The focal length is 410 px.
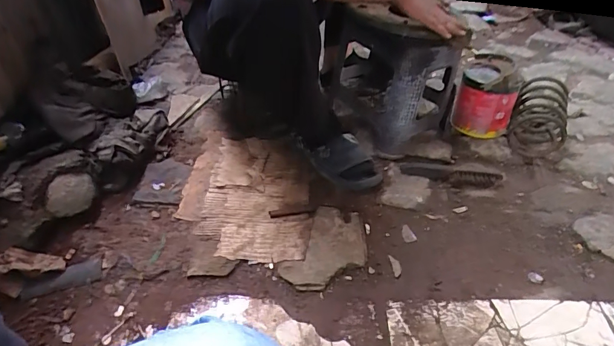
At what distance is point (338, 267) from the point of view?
0.822 meters

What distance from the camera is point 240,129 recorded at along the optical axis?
1122 millimetres

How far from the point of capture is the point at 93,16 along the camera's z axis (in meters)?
1.040

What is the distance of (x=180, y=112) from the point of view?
3.821ft

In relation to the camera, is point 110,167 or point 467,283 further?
point 110,167

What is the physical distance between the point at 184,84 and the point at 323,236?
692mm

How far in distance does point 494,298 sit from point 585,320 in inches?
5.98

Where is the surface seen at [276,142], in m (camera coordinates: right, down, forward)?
(-0.080, -0.080, 1.074)

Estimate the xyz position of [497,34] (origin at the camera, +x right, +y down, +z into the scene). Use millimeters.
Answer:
(736, -533, 1590)

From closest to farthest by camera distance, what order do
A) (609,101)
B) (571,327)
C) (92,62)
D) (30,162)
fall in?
1. (571,327)
2. (30,162)
3. (92,62)
4. (609,101)

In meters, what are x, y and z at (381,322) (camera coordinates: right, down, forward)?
(0.137, 0.274, 0.754)

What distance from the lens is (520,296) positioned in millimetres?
777

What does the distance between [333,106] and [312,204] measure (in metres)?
0.340

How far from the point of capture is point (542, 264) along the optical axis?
2.711ft

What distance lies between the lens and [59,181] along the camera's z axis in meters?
0.836

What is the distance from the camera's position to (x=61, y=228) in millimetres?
829

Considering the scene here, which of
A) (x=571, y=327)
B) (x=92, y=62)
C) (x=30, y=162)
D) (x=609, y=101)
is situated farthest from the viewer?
(x=609, y=101)

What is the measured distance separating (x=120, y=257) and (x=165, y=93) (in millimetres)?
549

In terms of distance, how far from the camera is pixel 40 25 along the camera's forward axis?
1.039 metres

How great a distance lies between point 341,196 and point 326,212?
6.2 centimetres

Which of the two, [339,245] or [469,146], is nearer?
[339,245]

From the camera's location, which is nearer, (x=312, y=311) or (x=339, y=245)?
(x=312, y=311)

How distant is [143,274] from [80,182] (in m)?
0.237
